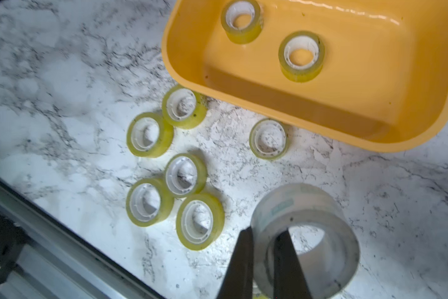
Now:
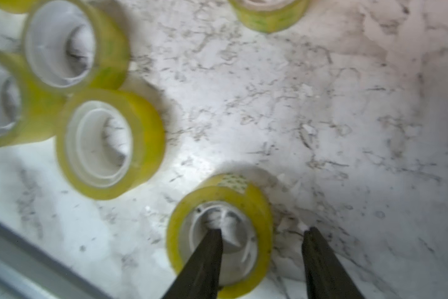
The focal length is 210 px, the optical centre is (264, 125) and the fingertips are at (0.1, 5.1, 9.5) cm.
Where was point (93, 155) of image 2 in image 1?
[190, 227]
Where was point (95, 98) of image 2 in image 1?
[195, 199]
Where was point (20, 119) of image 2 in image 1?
[158, 211]
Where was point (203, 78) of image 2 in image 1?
[242, 183]
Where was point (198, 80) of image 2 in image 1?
[240, 185]
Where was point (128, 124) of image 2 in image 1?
[210, 210]
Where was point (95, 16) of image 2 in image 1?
[196, 161]
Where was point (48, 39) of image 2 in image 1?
[173, 172]
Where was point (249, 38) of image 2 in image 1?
[263, 163]
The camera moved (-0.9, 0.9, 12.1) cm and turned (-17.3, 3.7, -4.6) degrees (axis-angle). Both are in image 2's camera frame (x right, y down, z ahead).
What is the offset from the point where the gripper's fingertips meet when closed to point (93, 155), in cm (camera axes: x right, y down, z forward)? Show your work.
Same point in image 1: (190, 227)
Lens distortion: small
Without the rotation = (190, 227) rotated by (17.3, -3.7, 4.6) degrees = (177, 152)
Shift in x = 177 - 93 = 84 px
Pixels from centre = 177 - 264 = -87 px
Depth = (focal length * move right - pixels from centre * move ahead) / shift = (210 * (-0.9) - (-87) * 12.1) / 84 = (-189 - (-1052.7)) / 84 = 863.7 / 84 = 10.3 cm
Right of the camera = (x - centre x) * depth / focal length = (93 - 264) * 10.3 / 210 = -8.4 cm
Down from the camera = (y - centre y) * depth / focal length = (155 - 125) * 10.3 / 210 = 1.5 cm
From the fingertips = (right, down, depth) - fingertips = (-8.4, 1.5, 10.3) - (0.1, 5.1, 9.5) = (-8.5, -3.6, 0.8) cm
Is that point where the fingertips would close? no
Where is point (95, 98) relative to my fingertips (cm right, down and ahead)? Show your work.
Same point in image 1: (195, 199)
Lens distortion: small
Without the rotation = (195, 199) rotated by (17.3, -3.7, 4.6) degrees = (181, 128)
Shift in x = 181 - 95 = 86 px
Pixels from centre = 181 - 264 = -83 px
Depth = (focal length * move right - pixels from centre * move ahead) / shift = (210 * (-0.9) - (-83) * 12.1) / 86 = (-189 - (-1004.3)) / 86 = 815.3 / 86 = 9.5 cm
Right of the camera = (x - centre x) * depth / focal length = (95 - 264) * 9.5 / 210 = -7.6 cm
Down from the camera = (y - centre y) * depth / focal length = (98 - 125) * 9.5 / 210 = -1.2 cm
From the fingertips = (right, down, depth) - fingertips = (-7.6, -1.2, 9.5) - (0.1, 5.1, 9.5) = (-7.7, -6.3, 0.0) cm
Is that point where the fingertips would close? no
